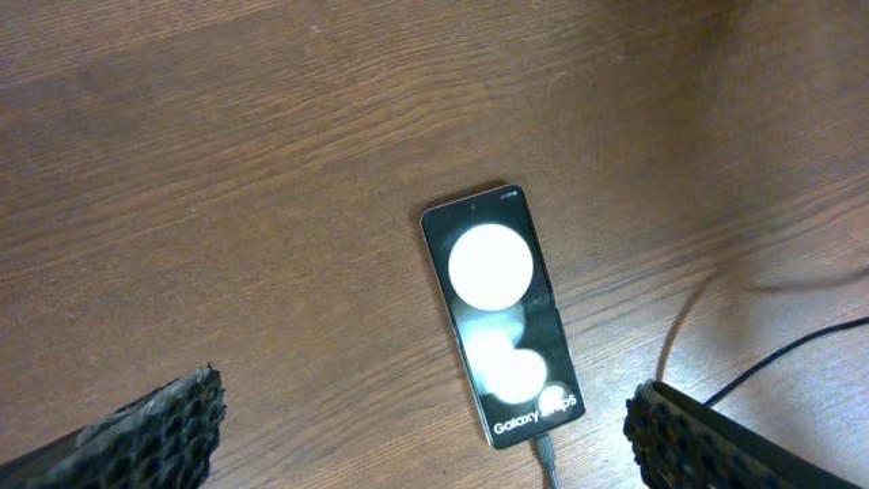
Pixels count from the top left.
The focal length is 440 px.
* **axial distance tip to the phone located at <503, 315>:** 16.8 centimeters
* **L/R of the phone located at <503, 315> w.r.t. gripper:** right
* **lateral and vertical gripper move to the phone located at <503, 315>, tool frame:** right: 4.5 centimeters / down: 9.6 centimeters
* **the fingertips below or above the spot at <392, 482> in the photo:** above
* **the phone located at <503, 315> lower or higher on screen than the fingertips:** higher
